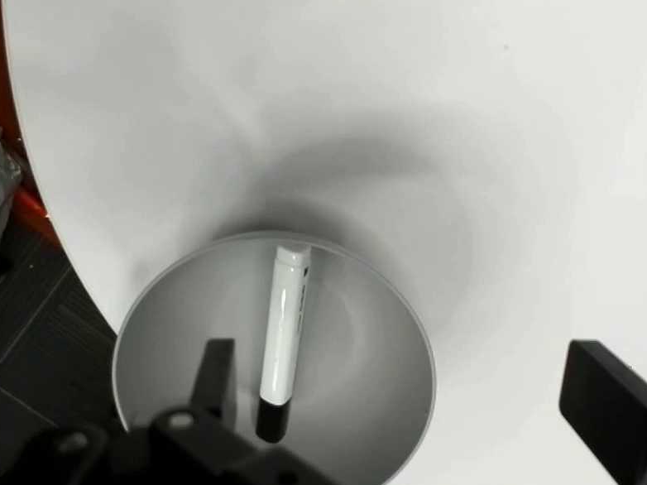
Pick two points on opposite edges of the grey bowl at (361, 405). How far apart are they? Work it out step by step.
Physical size ≈ 16.5 cm
Edges: (132, 307), (434, 395)
Apparent size = √((434 - 132)² + (395 - 307)²) = 315 px
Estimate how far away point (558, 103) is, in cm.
32.2
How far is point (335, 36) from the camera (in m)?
0.31
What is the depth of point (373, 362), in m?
0.37
